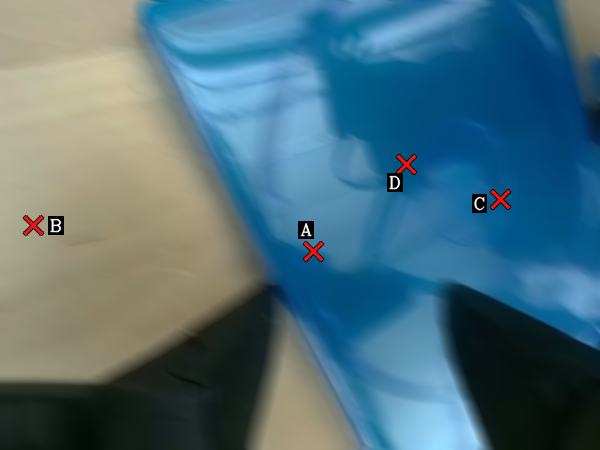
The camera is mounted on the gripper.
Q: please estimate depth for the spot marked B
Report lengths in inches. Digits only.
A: 3.4
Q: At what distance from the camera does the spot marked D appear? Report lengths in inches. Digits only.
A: 5.0
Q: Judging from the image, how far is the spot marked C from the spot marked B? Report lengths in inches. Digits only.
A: 5.6
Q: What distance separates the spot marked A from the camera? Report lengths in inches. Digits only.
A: 4.4
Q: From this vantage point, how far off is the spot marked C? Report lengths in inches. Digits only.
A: 5.7
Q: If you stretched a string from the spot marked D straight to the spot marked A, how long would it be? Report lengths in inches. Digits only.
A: 1.7
